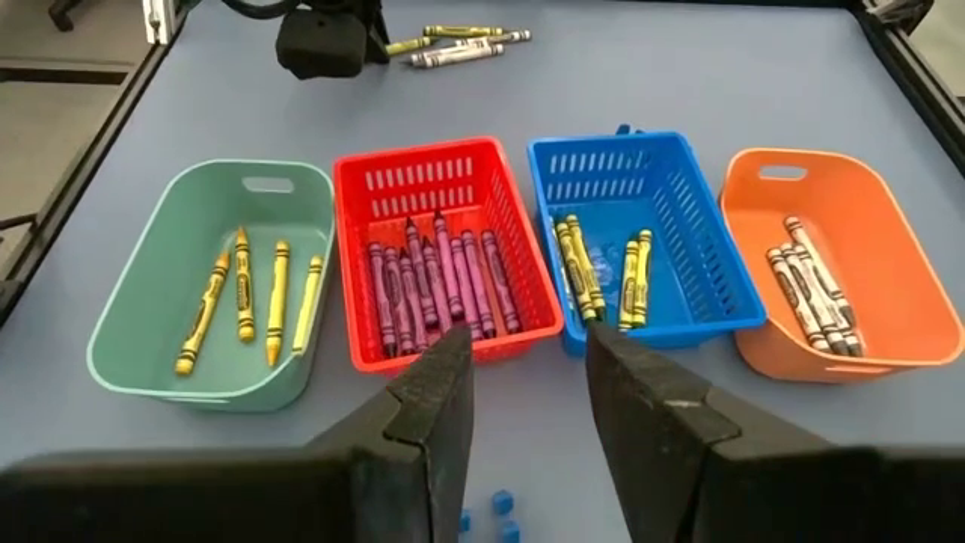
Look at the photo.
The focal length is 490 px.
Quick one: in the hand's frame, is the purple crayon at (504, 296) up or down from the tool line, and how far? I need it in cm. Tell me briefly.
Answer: It's 7 cm down.
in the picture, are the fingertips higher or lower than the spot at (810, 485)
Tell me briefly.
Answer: In the picture, the fingertips appear higher than the spot at (810, 485).
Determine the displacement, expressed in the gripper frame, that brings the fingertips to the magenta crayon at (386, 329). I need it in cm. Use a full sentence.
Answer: The gripper should go 7 cm left, 9 cm down and 18 cm forward.
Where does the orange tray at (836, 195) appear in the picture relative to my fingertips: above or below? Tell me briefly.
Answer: In the picture, the orange tray at (836, 195) is above the fingertips.
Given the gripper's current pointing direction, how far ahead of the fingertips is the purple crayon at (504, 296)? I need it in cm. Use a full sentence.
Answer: The purple crayon at (504, 296) lies ahead of the gripper tips, along the gripper axis, by 20 cm.
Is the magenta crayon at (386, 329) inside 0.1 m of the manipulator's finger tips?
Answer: no
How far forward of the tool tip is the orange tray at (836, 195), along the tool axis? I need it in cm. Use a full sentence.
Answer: The axial distance from the jaws to the orange tray at (836, 195) is 25 cm.
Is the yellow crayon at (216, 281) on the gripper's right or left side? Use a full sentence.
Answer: Aligning the TCP with the yellow crayon at (216, 281) requires a shift to the left.
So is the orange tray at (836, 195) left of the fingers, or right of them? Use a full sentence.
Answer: Relative to the end effector, the orange tray at (836, 195) falls on the right.
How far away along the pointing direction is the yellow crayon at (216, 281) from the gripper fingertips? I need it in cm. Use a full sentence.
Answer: The gripper's remaining advance to be level with the yellow crayon at (216, 281) is 20 cm.
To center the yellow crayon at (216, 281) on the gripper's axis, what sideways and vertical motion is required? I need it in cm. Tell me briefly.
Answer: It's 19 cm left and 6 cm down.
